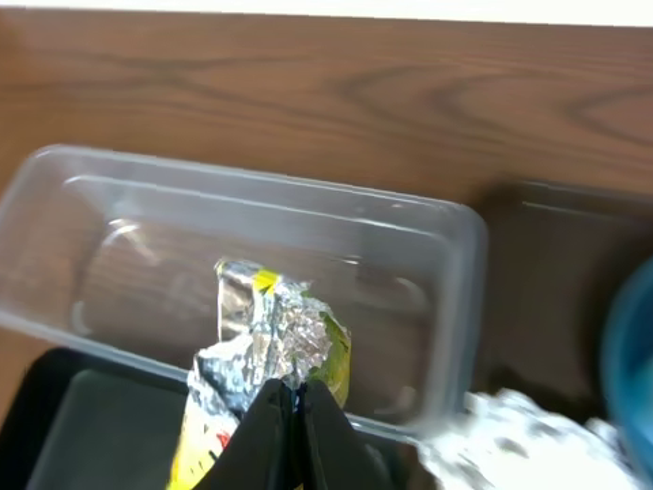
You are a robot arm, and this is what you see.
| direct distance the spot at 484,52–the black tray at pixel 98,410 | 45.8 centimeters. |
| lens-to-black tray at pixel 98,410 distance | 31.7 centimeters. |
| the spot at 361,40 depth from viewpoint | 45.6 centimeters. |
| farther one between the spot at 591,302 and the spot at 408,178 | The spot at 408,178. |
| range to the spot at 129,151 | 42.5 centimeters. |
